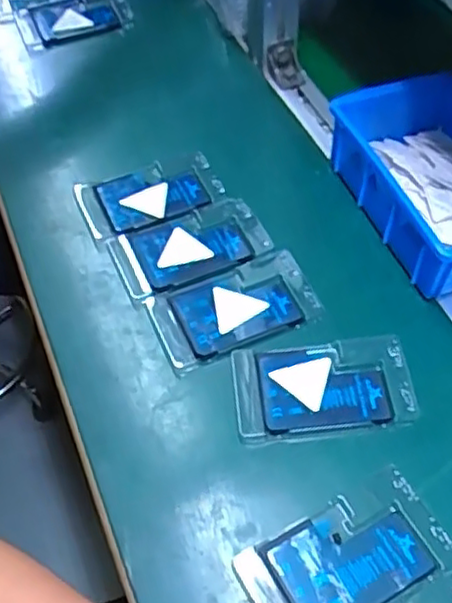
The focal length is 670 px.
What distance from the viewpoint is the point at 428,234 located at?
48.2 centimetres

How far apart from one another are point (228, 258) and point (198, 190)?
7.8 cm

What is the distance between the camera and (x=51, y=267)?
1.888ft

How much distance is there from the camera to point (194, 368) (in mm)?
500

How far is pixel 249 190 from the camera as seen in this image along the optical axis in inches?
27.39

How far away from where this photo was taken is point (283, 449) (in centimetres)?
45.8

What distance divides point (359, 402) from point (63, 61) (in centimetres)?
55.0

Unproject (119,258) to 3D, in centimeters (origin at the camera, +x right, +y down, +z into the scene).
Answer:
(-9.0, -3.6, 56.8)

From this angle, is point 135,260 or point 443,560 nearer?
point 443,560

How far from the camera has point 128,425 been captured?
1.581ft

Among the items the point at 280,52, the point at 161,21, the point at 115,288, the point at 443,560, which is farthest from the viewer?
the point at 161,21

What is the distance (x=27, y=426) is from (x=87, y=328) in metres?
0.795

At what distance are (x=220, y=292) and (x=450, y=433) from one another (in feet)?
0.667

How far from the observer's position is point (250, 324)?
0.514 metres

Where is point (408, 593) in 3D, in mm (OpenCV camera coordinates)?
(110, 176, 393)

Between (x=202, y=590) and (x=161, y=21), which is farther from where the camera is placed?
(x=161, y=21)

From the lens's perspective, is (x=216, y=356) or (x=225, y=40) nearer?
(x=216, y=356)

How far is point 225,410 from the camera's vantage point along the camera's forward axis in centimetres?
47.2

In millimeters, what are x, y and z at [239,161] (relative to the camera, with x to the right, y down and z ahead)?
(14, -146, 704)

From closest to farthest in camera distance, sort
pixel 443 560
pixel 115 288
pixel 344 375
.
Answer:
pixel 443 560, pixel 344 375, pixel 115 288

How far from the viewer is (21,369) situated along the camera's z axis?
1222 millimetres

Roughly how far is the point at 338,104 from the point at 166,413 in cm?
29.8

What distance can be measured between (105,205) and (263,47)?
228 mm
